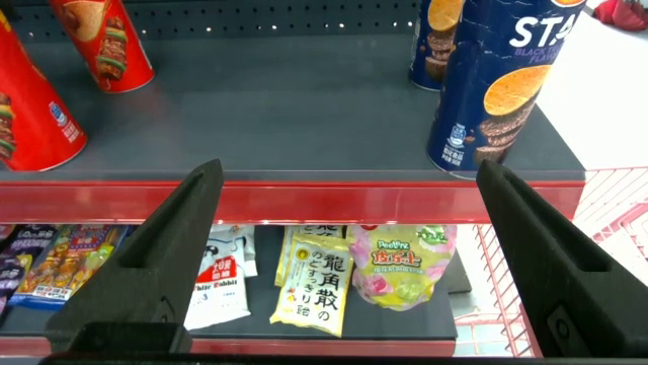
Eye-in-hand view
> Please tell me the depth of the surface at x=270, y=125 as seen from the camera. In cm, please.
32.7 cm.
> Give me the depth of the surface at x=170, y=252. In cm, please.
8.3 cm.
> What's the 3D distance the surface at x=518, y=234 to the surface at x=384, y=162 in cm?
18.4 cm.
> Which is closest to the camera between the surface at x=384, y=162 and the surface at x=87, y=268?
The surface at x=384, y=162.
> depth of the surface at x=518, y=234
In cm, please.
9.8 cm.
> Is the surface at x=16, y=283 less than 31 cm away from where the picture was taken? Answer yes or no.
No.
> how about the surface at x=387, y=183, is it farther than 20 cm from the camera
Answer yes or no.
Yes.
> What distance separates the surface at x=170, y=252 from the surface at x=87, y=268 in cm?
74.8 cm.
